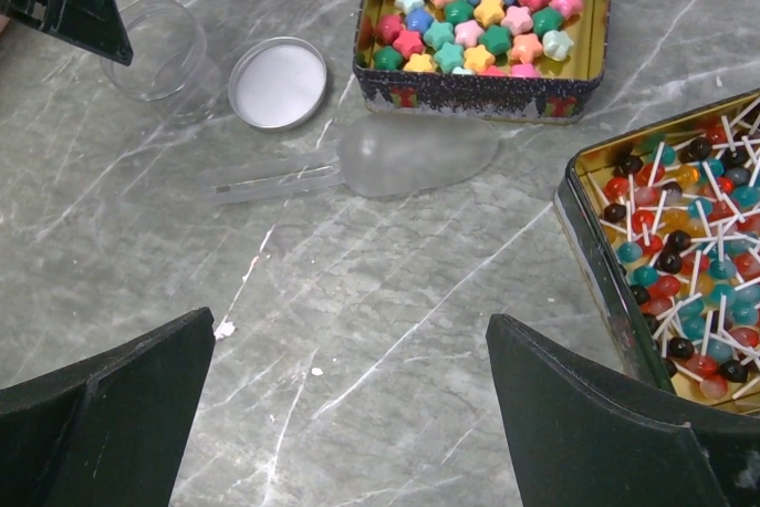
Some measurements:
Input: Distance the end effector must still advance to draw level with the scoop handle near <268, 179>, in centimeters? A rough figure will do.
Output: About 22 centimetres.
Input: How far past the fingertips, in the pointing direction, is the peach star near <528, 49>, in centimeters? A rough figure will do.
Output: About 27 centimetres.
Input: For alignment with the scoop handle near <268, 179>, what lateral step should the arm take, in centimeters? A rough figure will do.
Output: 7 centimetres to the left.
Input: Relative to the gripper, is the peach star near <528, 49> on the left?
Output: No.
